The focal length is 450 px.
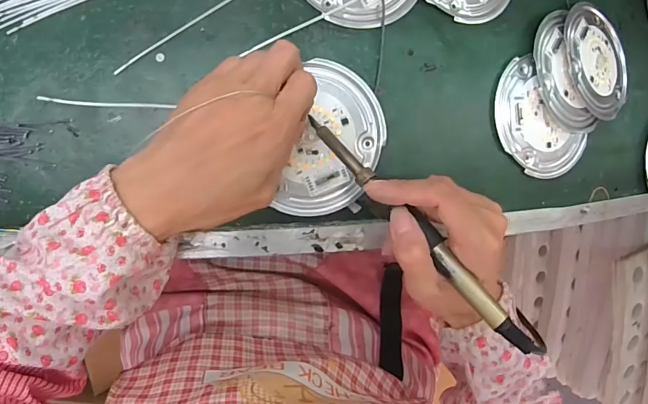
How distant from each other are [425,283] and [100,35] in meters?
0.271

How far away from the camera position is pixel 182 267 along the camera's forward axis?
0.415 metres

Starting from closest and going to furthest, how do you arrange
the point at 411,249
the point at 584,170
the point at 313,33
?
the point at 411,249
the point at 313,33
the point at 584,170

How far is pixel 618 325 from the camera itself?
59.9 cm

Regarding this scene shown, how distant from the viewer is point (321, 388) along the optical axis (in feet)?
0.954

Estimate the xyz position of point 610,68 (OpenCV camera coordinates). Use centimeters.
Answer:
(27.6, -12.0, 34.7)

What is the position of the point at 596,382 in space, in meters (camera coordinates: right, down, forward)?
(0.524, 0.353, 0.689)

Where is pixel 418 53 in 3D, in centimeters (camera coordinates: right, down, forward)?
(7.2, -11.0, 31.7)

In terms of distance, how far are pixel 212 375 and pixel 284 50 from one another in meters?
0.217

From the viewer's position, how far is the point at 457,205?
240mm

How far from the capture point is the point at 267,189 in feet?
0.860

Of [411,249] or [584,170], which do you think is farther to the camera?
[584,170]

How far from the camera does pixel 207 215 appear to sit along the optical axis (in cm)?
24.6

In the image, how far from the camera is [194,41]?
0.284 metres

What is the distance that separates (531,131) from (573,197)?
3.33 inches

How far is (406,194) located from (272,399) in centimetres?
14.4

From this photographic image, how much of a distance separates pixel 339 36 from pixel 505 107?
0.145 m

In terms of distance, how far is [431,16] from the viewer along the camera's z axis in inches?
12.34

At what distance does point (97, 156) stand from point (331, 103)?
0.170 meters

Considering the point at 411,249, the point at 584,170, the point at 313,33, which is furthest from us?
the point at 584,170

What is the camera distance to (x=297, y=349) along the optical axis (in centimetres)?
35.1
